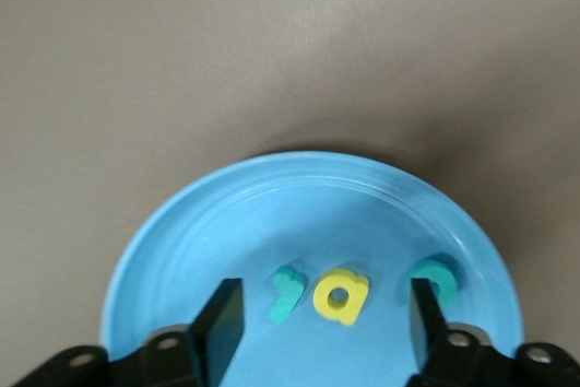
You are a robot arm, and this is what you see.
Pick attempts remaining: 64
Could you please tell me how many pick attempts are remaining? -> 64 pick attempts
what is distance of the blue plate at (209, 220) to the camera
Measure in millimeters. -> 206 millimetres.
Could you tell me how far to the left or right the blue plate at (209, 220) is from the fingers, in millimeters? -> Left 60 millimetres.
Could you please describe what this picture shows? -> A blue plate holding a yellow letter-like piece and two teal pieces sits on a plain beige-grey surface, with two dark gripper fingers reaching in from the bottom corners.
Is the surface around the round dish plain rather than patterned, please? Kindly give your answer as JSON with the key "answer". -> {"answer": "yes"}
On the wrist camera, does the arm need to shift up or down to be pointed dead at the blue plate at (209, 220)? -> Up.
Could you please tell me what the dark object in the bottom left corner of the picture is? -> It is one of the gripper's black fingers.
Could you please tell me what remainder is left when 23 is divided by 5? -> The remainder is 3.
